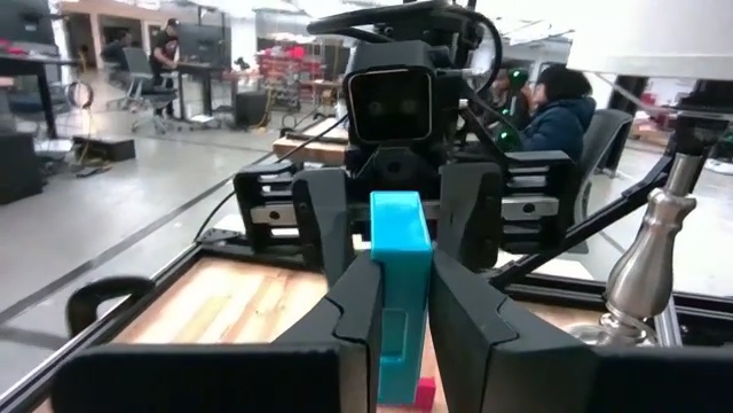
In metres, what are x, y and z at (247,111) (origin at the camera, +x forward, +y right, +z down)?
(5.189, -1.697, -1.366)

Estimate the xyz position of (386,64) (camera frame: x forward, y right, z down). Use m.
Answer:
(0.187, 0.009, -0.073)

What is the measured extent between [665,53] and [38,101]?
5.109 metres

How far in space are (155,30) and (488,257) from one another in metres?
5.900

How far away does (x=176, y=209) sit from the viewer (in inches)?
125.59

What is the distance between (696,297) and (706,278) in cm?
258.6

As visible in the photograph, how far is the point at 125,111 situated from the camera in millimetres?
5037

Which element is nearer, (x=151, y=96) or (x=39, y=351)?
(x=39, y=351)

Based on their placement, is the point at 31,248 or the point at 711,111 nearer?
the point at 711,111

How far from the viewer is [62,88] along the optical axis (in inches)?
167.43

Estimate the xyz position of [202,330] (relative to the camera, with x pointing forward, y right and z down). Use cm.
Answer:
(49.0, -22.2, 16.2)

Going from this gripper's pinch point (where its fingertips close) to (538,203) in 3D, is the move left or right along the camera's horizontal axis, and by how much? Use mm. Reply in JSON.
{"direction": "right", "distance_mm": 77}

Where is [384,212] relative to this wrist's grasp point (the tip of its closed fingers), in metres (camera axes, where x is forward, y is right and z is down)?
(0.002, -0.006, -0.018)

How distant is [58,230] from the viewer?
2.650 m

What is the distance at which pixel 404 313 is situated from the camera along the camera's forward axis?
0.326 ft

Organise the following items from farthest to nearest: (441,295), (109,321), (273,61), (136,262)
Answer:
(273,61), (136,262), (109,321), (441,295)

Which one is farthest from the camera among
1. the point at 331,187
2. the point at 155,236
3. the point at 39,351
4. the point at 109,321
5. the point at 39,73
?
the point at 39,73

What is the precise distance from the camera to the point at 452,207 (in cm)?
18.0

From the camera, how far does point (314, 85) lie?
16.398ft

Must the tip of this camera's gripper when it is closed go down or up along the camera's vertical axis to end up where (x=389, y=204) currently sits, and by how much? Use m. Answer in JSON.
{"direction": "up", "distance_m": 0.020}

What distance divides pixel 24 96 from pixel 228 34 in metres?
2.320

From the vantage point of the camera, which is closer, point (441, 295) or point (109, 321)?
point (441, 295)

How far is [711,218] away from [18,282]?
546.3 cm

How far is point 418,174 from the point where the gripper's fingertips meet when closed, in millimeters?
108

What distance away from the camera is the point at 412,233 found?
3.96 inches

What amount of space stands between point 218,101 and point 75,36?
1836 millimetres

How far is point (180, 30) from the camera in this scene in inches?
189.01
